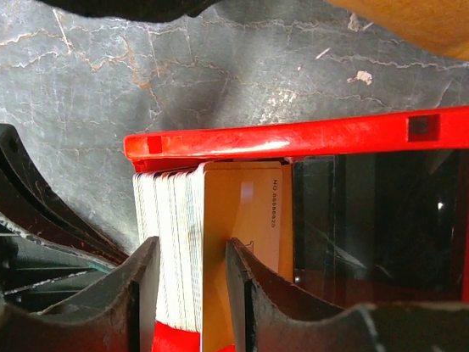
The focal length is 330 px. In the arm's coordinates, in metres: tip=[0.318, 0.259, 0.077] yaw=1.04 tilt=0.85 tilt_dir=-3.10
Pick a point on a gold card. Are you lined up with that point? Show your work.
Gold card: pixel (242, 197)
Going straight down, the gripper lands at: (195, 242)
Gap right in the picture ≈ 0.015 m
Gap up in the picture ≈ 0.019 m
Picture right, in the arm's axes = (cos(yaw), sin(yaw)) = (cos(1.04), sin(1.04)) = (0.506, 0.862)
Picture up, in the arm's axes = (-sin(yaw), cos(yaw)) = (-0.862, 0.506)
Move = gap right * picture right + gap up * picture up = 0.015 * (0.506, 0.862) + 0.019 * (-0.862, 0.506) = (-0.009, 0.023) m
Goal = tip + move = (0.318, 0.259) + (-0.009, 0.023) = (0.309, 0.282) m
Distance to move = sqrt((-0.009)^2 + 0.023^2) = 0.025 m
Lined up (within 0.02 m)? 0.025 >= 0.02, so no
